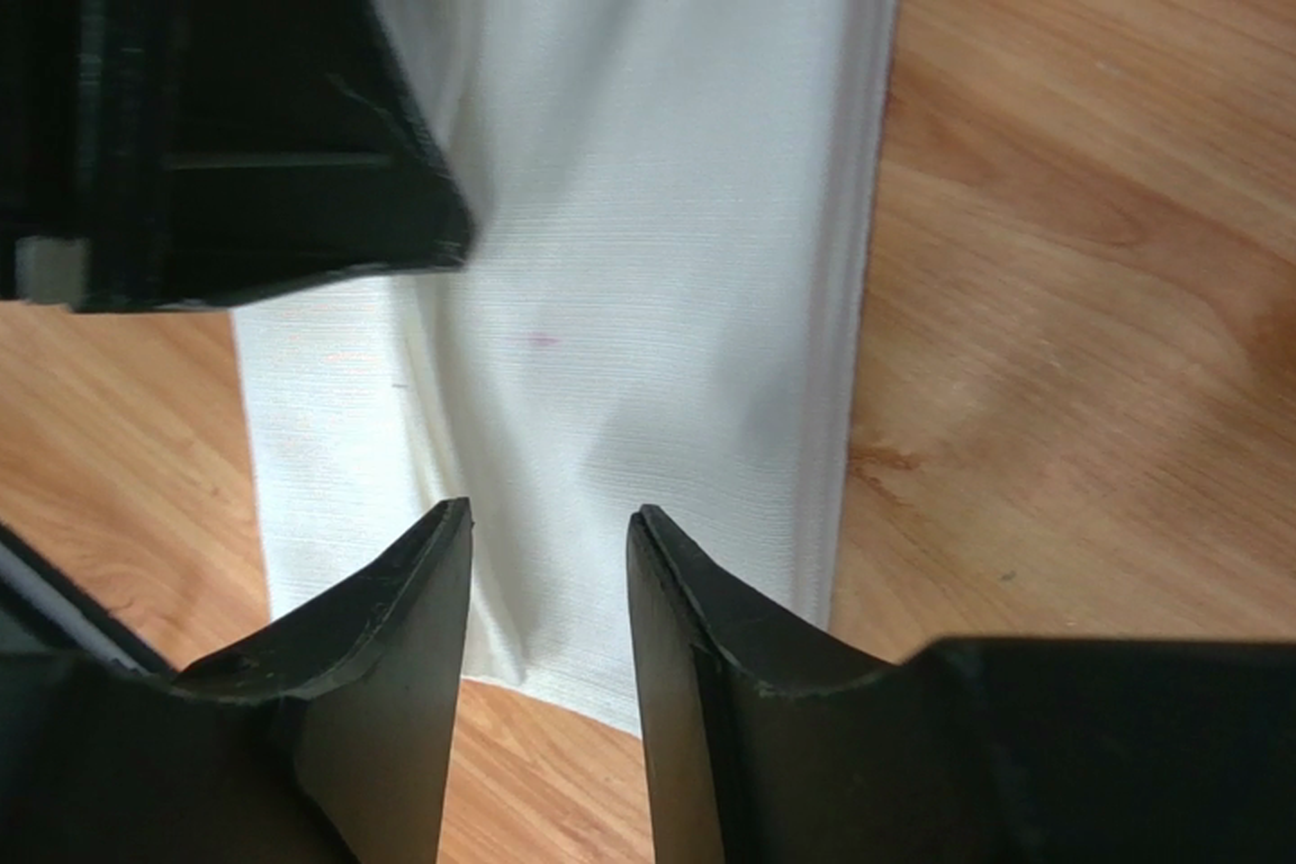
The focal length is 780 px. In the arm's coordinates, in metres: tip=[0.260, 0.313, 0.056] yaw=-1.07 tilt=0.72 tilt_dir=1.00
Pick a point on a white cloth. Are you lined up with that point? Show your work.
White cloth: at (598, 377)
Going straight down, the gripper lands at: (620, 452)
Offset right in the picture ≈ -0.005 m
Offset up in the picture ≈ 0.018 m
Picture right, in the arm's axes = (cos(yaw), sin(yaw)) = (cos(-1.07), sin(-1.07)) = (0.480, -0.877)
Picture up, in the arm's axes = (-sin(yaw), cos(yaw)) = (0.877, 0.480)
Move = offset right × picture right + offset up × picture up = -0.005 × (0.480, -0.877) + 0.018 × (0.877, 0.480) = (0.013, 0.013) m
Target = tip + move = (0.260, 0.313) + (0.013, 0.013) = (0.273, 0.326) m
Length of the move = √(0.013² + 0.013²) = 0.018 m
Lined up (within 0.02 m)? 0.018 < 0.02, so yes
